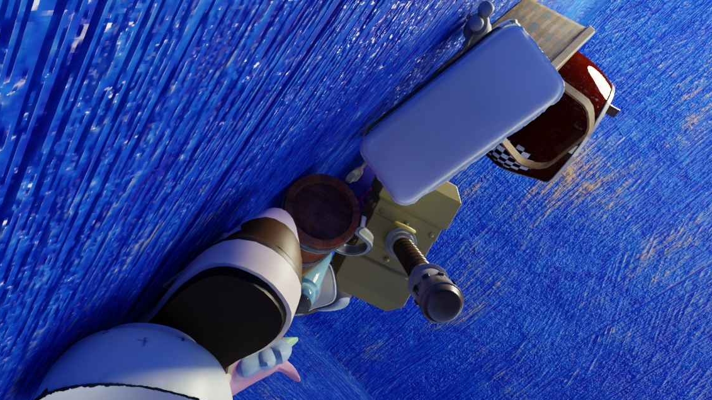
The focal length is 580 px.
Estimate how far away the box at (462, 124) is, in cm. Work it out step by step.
Edge pixels: (376, 177), (542, 51)
Physical span across the line of sight: about 22.6 cm
Span in the image = sqrt((542 - 376)^2 + (177 - 51)^2) = 208 px
Distance from the camera = focal length * physical span / span in the image = 580 * 22.6 / 208 = 63.0 cm
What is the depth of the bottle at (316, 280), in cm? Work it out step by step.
Edge pixels: (330, 252), (305, 314)
Physical span across the line of sight: about 10.1 cm
Span in the image = sqrt((330 - 305)^2 + (314 - 252)^2) = 67 px
Distance from the camera = focal length * physical span / span in the image = 580 * 10.1 / 67 = 87.4 cm
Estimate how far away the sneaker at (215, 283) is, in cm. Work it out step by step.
Edge pixels: (249, 219), (248, 377)
Physical span across the line of sight: about 15.3 cm
Span in the image = sqrt((249 - 248)^2 + (377 - 219)^2) = 158 px
Distance from the camera = focal length * physical span / span in the image = 580 * 15.3 / 158 = 56.2 cm
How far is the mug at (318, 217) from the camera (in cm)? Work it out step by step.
Edge pixels: (309, 175), (335, 251)
Physical span across the line of sight: about 8.9 cm
Span in the image = sqrt((335 - 309)^2 + (251 - 175)^2) = 80 px
Distance from the camera = focal length * physical span / span in the image = 580 * 8.9 / 80 = 64.5 cm
